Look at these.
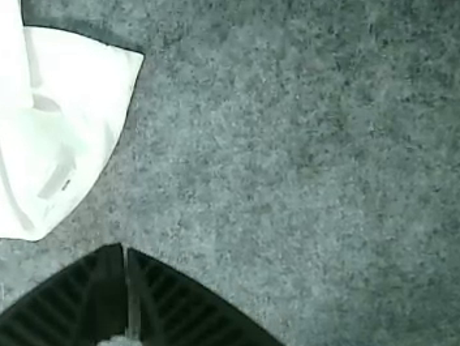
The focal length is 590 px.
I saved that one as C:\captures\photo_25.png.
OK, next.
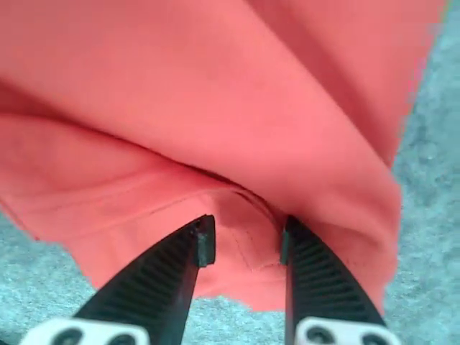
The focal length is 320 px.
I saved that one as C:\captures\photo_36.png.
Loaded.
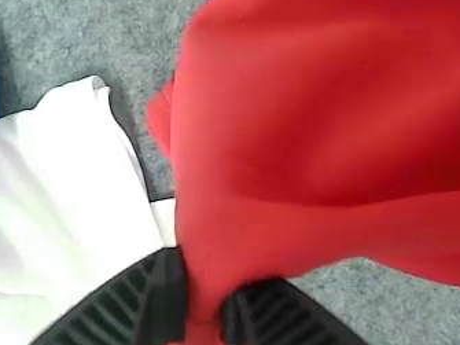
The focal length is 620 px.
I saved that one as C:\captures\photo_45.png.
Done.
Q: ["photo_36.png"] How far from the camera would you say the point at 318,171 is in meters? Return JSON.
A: {"value_m": 0.122}
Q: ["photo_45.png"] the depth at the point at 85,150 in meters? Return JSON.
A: {"value_m": 0.275}
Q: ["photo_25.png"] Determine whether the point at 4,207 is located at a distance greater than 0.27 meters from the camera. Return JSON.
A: {"value": false}
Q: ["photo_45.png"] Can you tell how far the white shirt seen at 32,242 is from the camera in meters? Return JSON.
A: {"value_m": 0.268}
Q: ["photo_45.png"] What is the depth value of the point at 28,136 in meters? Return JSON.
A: {"value_m": 0.282}
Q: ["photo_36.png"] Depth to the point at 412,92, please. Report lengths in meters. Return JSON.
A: {"value_m": 0.112}
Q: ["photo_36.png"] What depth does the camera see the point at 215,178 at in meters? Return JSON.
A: {"value_m": 0.135}
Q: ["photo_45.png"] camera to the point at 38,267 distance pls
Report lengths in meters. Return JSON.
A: {"value_m": 0.267}
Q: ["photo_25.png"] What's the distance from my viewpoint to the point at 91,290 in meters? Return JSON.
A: {"value_m": 0.114}
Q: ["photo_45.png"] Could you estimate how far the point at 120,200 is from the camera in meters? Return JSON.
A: {"value_m": 0.276}
